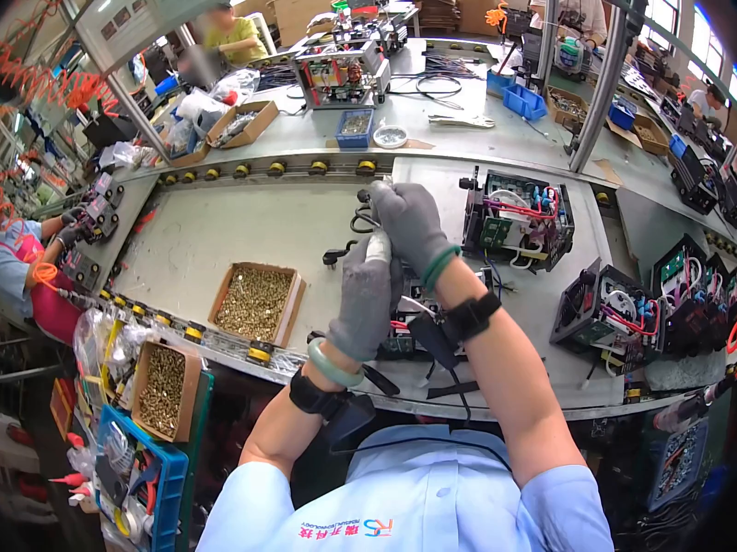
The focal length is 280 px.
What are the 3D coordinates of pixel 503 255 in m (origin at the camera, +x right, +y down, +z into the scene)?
(0.275, -0.041, 0.525)

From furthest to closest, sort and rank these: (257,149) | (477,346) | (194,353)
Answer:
(257,149) > (194,353) > (477,346)

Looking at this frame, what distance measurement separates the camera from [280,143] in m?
0.835

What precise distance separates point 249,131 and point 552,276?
0.999 metres

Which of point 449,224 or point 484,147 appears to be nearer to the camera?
point 449,224

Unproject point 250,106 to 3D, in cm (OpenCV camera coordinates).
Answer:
(-48.4, -71.1, 94.7)

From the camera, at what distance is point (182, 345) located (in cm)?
55.3

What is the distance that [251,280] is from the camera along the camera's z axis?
2.232 feet

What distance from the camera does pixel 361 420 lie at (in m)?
0.279

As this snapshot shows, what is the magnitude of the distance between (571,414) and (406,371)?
13.80 inches

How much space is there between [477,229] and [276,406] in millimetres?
430

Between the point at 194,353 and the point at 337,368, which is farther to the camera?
the point at 194,353

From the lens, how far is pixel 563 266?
508 mm

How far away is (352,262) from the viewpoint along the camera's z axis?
0.289 m

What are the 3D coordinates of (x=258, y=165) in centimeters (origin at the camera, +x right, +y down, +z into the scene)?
(-35.8, -36.6, 82.8)

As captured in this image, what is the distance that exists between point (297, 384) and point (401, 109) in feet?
2.966

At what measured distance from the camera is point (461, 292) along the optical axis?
0.269 meters

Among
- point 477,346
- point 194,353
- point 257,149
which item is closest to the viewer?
point 477,346

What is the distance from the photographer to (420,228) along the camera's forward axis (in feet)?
0.914

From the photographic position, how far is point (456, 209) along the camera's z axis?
2.045 feet

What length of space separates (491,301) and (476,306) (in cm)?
1.8

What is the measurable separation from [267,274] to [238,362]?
0.791ft

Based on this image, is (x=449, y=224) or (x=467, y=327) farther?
(x=449, y=224)
